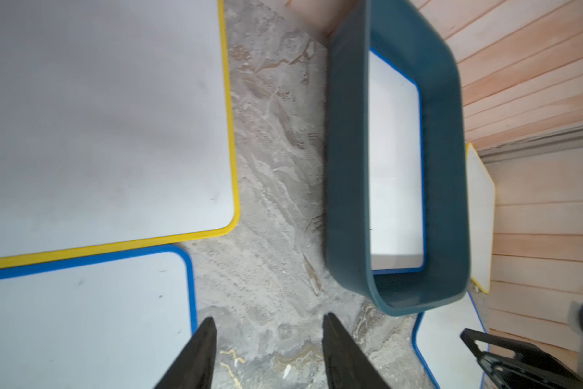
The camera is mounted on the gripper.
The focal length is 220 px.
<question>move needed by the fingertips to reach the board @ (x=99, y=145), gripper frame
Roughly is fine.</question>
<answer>Travel 12 cm left, 5 cm up and 9 cm forward.</answer>
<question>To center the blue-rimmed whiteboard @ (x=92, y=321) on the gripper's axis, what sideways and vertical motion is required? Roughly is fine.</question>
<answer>To center the blue-rimmed whiteboard @ (x=92, y=321) on the tool axis, the gripper moves 12 cm left and 5 cm down.</answer>
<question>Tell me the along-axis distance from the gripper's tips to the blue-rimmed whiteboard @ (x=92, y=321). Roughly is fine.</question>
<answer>Around 3 cm to go.</answer>
